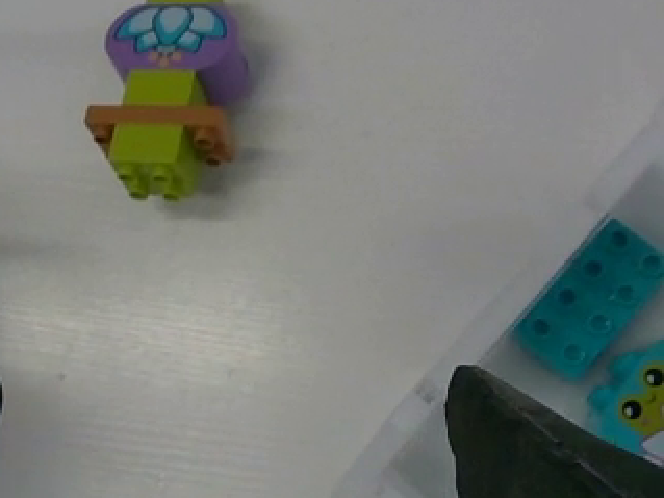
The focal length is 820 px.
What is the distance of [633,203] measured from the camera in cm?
33.4

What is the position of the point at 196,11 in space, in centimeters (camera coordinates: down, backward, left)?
(-10.9, -37.7, 6.3)

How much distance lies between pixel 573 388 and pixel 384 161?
0.426 feet

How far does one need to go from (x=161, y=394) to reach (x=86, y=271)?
7.2 cm

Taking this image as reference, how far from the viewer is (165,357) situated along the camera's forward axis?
0.377 m

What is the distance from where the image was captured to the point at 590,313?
0.338 metres

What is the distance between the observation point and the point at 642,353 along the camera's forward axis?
32.9 centimetres

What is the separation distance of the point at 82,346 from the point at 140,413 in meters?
0.044

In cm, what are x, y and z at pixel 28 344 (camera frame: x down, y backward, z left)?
(4.7, -38.6, 14.9)

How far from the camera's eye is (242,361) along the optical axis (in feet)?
1.221

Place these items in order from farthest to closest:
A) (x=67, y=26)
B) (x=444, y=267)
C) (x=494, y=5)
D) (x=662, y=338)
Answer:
(x=67, y=26)
(x=494, y=5)
(x=444, y=267)
(x=662, y=338)

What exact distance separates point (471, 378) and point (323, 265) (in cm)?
24.1

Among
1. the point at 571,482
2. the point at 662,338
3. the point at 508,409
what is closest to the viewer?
the point at 571,482

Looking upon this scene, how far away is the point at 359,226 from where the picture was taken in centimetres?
38.0

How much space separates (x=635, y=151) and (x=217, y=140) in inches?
6.64

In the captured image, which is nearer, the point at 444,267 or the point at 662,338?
the point at 662,338

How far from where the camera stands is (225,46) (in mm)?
367

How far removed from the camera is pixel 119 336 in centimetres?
38.1

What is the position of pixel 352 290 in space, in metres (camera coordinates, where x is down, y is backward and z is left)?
(0.019, -0.374, -0.009)

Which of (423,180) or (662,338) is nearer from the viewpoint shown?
(662,338)

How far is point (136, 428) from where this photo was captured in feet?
1.217

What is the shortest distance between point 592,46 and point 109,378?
0.883ft

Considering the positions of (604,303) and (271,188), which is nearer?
(604,303)
